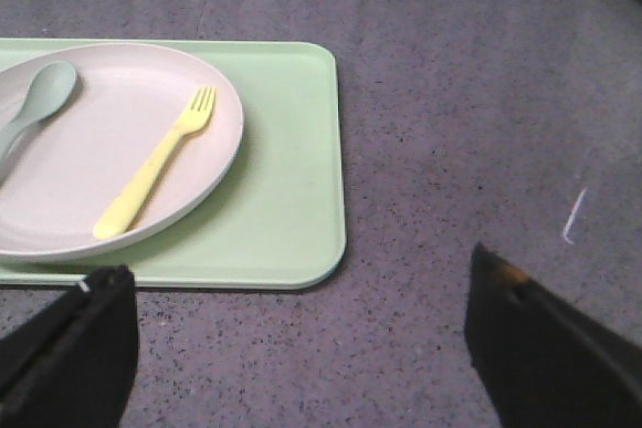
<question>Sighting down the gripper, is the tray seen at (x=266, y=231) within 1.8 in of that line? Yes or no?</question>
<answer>No</answer>
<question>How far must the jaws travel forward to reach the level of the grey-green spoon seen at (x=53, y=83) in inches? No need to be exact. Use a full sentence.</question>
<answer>For the fingertips to be even with the grey-green spoon, the arm must advance 14 in.</answer>
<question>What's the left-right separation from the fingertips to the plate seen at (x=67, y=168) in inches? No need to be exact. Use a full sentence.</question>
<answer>Compared with the fingertips, the plate sits off to the side by 7 in to the left.</answer>
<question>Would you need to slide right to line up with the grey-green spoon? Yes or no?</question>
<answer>No</answer>
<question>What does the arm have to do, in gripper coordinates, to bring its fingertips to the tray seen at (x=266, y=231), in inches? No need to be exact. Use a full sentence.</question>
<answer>In the end effector's own frame, reaching the tray seen at (x=266, y=231) takes a move of 1 in to the left, 4 in down and 9 in forward.</answer>
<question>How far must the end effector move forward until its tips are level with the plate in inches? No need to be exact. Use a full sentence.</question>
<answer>The forward offset of the plate from the gripper's fingertips along the tool axis is 11 in.</answer>
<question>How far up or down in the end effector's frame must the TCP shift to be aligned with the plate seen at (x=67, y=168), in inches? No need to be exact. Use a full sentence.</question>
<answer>The up/down move of the end effector in its own frame that lines it up with the plate seen at (x=67, y=168) is 3 in down.</answer>
